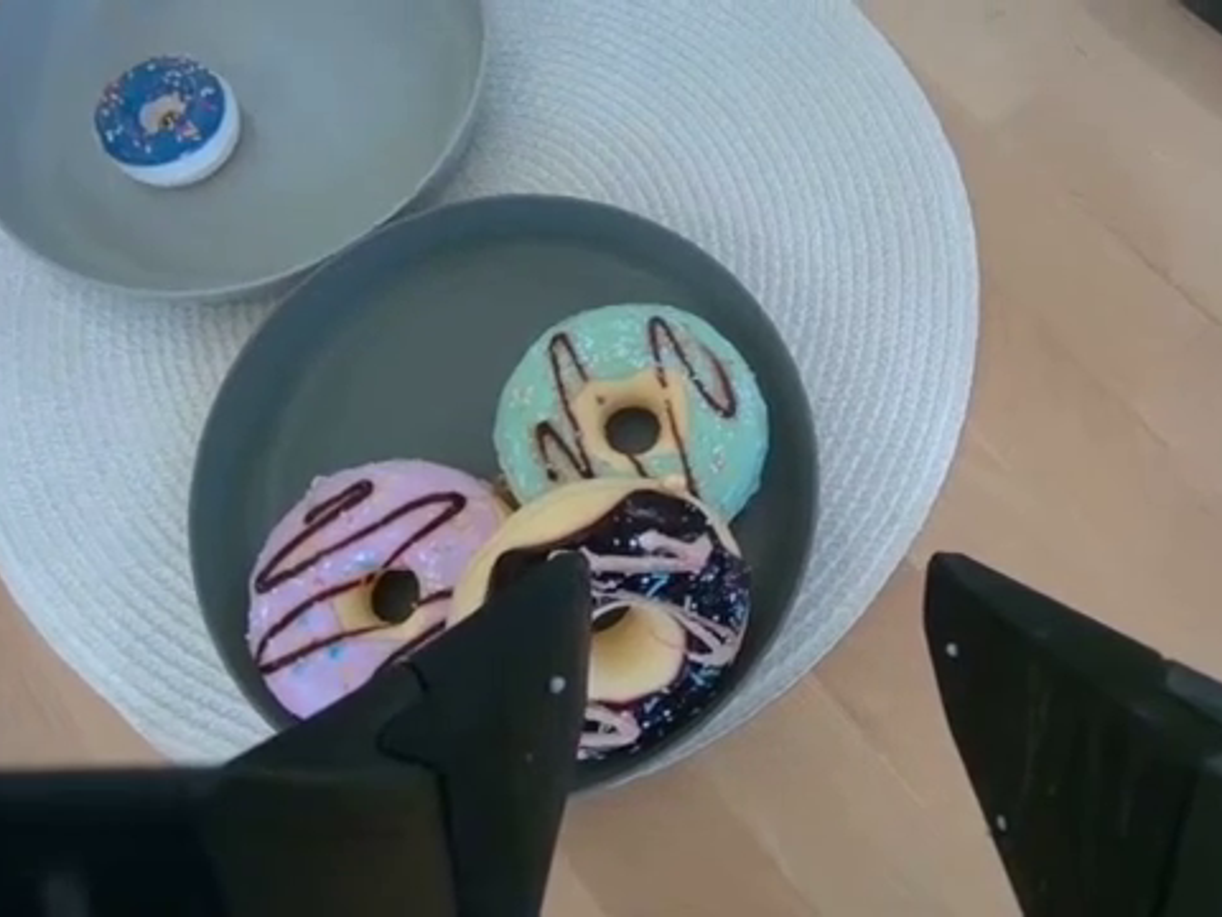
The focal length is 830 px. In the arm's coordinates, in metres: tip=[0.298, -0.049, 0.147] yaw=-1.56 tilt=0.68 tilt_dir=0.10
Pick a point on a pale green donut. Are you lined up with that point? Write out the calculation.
Pale green donut: at (632, 419)
Going straight down, the gripper lands at: (766, 678)
Offset right in the picture ≈ -0.039 m
Offset up in the picture ≈ 0.076 m
Picture right, in the arm's axes = (cos(yaw), sin(yaw)) = (cos(-1.56), sin(-1.56)) = (0.011, -1.000)
Picture up, in the arm's axes = (-sin(yaw), cos(yaw)) = (1.000, 0.011)
Move = offset right × picture right + offset up × picture up = -0.039 × (0.011, -1.000) + 0.076 × (1.000, 0.011) = (0.076, 0.040) m
Target = tip + move = (0.298, -0.049) + (0.076, 0.040) = (0.374, -0.009) m
Length of the move = √(0.076² + 0.040²) = 0.086 m
Lined up (within 0.02 m)? 0.086 ≥ 0.02, so no
